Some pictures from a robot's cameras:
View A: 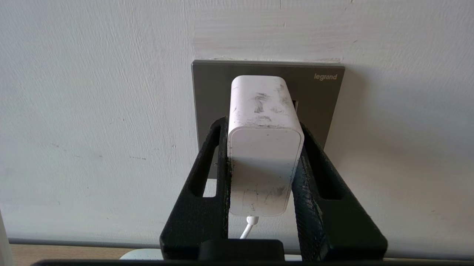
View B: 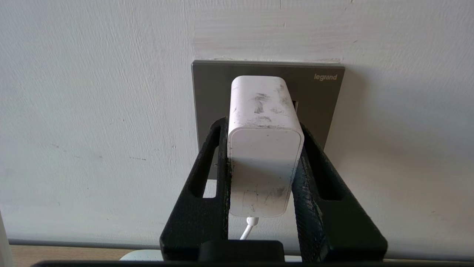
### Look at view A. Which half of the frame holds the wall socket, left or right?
right

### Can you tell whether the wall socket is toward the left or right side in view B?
right

